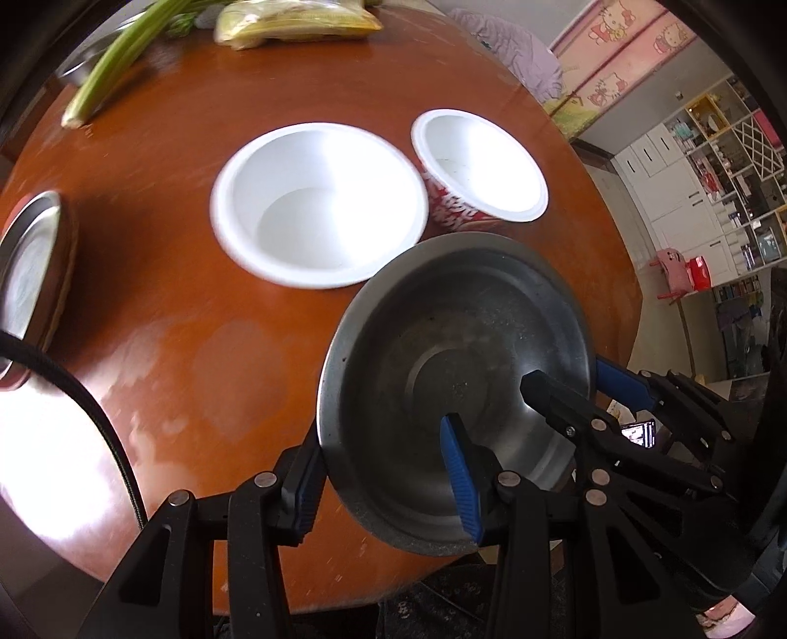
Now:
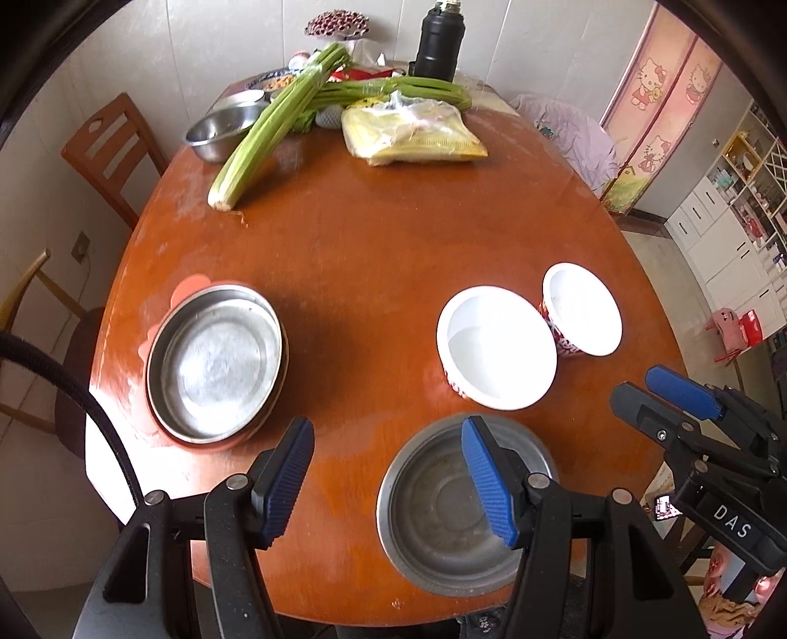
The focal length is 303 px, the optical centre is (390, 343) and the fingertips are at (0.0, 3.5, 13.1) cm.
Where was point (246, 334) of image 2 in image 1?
[48, 243]
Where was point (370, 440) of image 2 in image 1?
[156, 352]
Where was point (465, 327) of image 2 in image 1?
[296, 188]
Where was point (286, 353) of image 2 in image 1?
[68, 257]
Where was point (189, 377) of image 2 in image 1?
[11, 306]
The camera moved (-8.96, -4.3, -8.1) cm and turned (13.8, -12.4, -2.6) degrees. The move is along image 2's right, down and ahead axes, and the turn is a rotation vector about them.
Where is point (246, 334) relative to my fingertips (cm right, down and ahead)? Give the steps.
Match in image 1: (48, 243)
Lens distortion: too large to triangulate
Depth by eye ~ 24.1 cm
Right of the camera ~ -12.5 cm
Down from the camera ~ -0.8 cm
From the fingertips = (right, down, depth) - fingertips = (-12.5, -0.8, 24.1) - (0.0, 3.5, 13.1) = (-12.5, -4.3, 11.0) cm
Between the fingers? no
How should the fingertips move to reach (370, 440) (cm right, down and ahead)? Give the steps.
Match in image 1: (156, 352)
Lens distortion: too large to triangulate
Depth by eye ~ 24.3 cm
Right of the camera ~ -1.7 cm
Down from the camera ~ 8.1 cm
From the fingertips = (right, down, depth) - fingertips = (-1.7, 8.1, 24.3) - (0.0, 3.5, 13.1) = (-1.7, 4.6, 11.2) cm
Between the fingers? no
